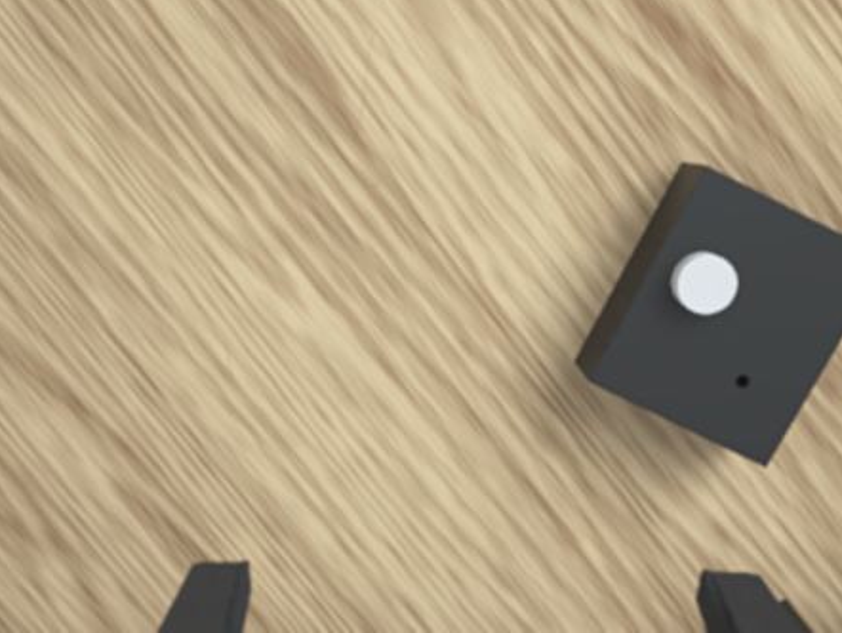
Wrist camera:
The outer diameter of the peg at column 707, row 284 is 1.9cm.
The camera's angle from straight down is 11 deg.
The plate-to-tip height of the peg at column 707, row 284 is 0.7cm.
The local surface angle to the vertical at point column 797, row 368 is 90 deg.
